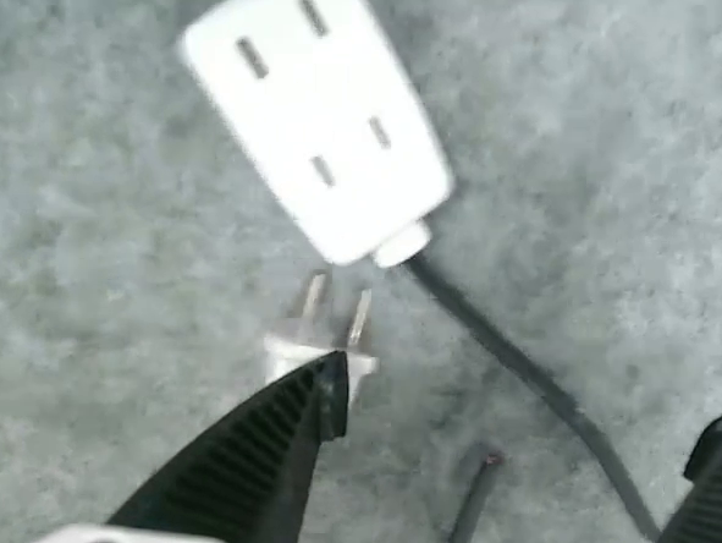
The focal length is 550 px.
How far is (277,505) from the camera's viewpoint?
9.0 centimetres

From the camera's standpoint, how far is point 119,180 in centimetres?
10.9

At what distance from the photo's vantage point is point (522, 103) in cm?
11.6

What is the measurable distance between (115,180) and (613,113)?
0.10 metres

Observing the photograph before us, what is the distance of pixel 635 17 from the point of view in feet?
0.38

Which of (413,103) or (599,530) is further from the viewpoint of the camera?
(599,530)

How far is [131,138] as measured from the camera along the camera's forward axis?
0.350 feet

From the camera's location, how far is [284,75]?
0.299 ft

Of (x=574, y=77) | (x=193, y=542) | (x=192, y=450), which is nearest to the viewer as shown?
(x=193, y=542)

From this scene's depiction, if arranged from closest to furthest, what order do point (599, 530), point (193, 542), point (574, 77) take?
point (193, 542) → point (574, 77) → point (599, 530)

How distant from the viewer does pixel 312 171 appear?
96 millimetres

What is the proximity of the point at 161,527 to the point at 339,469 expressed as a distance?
62mm

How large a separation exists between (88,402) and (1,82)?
0.07 m

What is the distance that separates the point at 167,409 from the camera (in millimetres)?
124

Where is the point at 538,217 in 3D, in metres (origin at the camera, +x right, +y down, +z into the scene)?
(0.040, -0.012, 0.124)

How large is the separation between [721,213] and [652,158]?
25 millimetres

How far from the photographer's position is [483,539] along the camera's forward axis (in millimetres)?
149

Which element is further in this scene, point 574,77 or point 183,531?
point 574,77

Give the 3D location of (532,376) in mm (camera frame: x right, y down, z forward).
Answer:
(43, 26, 135)

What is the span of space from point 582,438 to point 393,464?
51 millimetres

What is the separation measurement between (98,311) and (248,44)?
62 mm

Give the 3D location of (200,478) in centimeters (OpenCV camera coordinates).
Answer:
(-2.6, 3.3, 8.9)

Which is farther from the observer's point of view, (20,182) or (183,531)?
(20,182)
